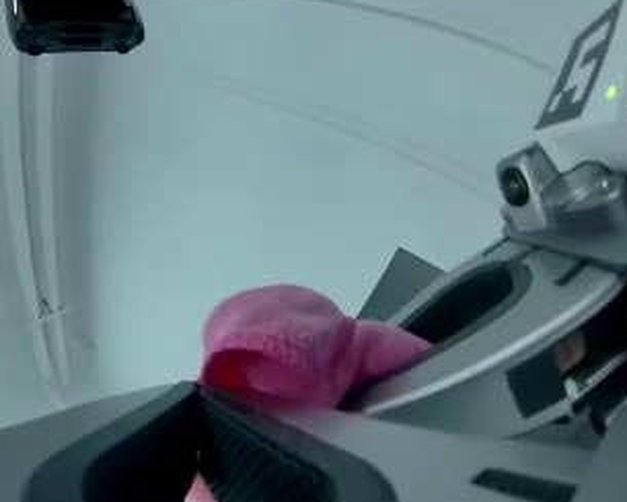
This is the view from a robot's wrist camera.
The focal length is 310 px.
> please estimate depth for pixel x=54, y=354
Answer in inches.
It's about 73.6 in away.
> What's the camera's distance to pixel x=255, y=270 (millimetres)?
Roughly 1153 mm from the viewpoint.
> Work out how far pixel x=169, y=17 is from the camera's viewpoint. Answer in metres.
0.912 m or so.
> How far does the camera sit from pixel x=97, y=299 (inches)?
Around 72.2 in.
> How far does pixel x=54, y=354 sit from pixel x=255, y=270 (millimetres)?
They're about 2124 mm apart.
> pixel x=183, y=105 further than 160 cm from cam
no
